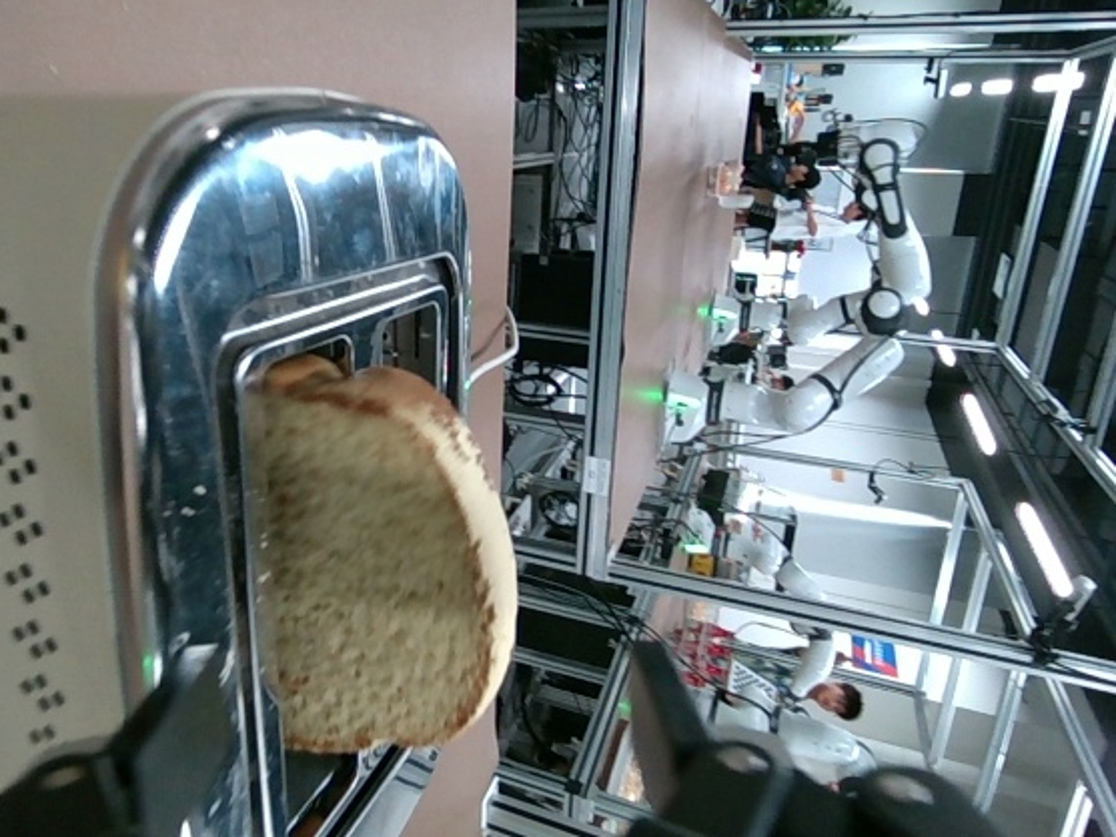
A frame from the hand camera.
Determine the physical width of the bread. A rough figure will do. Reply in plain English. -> 6 cm wide.
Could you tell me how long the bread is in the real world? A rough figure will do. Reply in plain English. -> I'd say 10 cm.
